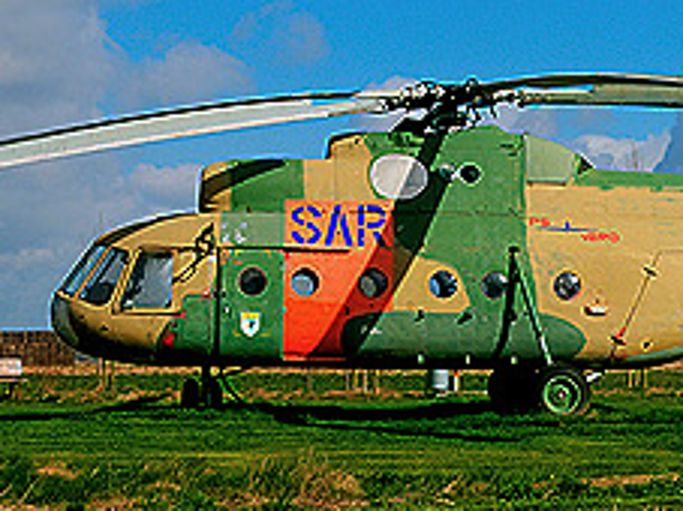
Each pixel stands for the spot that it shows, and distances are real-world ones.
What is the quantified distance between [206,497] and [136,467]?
1.55 metres

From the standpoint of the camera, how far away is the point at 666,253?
24.5 m

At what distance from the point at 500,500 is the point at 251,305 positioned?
9.55 m

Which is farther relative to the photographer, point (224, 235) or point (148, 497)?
point (224, 235)

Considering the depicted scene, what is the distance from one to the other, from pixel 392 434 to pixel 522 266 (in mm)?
3938

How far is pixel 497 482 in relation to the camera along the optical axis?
15.8m

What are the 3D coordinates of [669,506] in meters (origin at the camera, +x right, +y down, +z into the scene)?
(3.21, 2.47, 13.83)

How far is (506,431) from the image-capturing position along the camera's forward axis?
22.2 metres

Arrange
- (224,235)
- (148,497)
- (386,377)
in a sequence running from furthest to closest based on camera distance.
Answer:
(386,377) → (224,235) → (148,497)

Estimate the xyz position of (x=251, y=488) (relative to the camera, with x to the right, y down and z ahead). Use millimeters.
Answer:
(-941, 2461, 15363)

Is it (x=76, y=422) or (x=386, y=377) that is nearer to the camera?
(x=76, y=422)

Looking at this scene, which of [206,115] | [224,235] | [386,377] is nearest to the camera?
[206,115]

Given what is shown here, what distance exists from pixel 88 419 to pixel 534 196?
8.39 m

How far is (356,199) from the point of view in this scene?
2390 cm

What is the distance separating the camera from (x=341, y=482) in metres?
15.5

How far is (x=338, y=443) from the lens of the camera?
66.6ft

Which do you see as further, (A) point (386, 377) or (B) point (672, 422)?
(A) point (386, 377)

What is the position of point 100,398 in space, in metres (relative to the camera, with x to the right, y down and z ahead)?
(-5.99, 3.62, 37.36)

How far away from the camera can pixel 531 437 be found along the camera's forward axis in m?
21.1

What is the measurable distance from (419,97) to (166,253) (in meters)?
4.75

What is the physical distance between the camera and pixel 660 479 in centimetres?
1615

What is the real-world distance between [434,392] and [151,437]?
8363 millimetres

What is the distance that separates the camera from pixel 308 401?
3269cm
